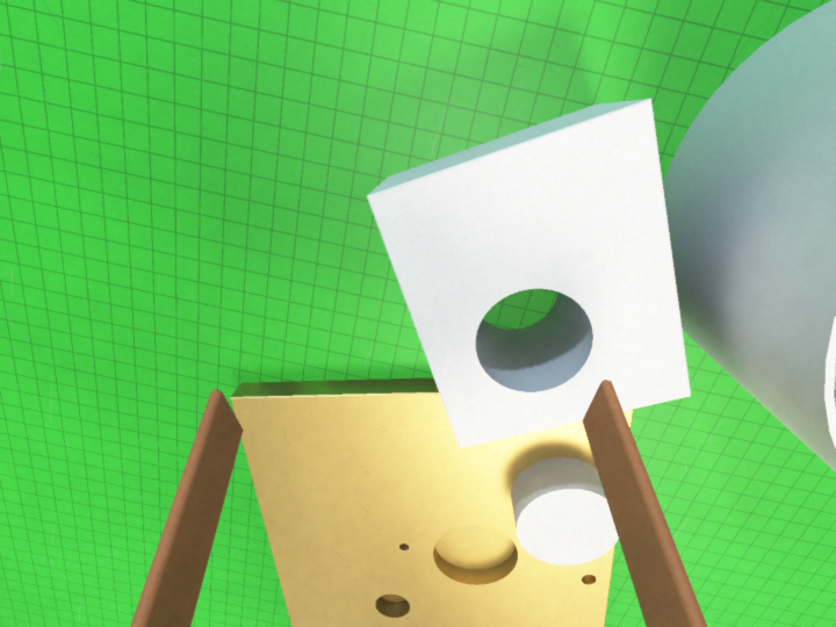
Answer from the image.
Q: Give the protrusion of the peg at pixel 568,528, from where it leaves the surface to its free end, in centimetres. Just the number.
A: 2
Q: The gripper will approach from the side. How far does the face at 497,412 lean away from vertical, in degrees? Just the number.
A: 90
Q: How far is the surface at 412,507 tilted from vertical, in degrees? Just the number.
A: 90
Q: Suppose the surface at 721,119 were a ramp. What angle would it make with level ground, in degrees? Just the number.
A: 90
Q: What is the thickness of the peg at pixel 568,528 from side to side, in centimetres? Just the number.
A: 4
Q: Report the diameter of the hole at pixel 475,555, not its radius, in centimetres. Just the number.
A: 4
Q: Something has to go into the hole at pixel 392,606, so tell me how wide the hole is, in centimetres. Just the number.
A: 2
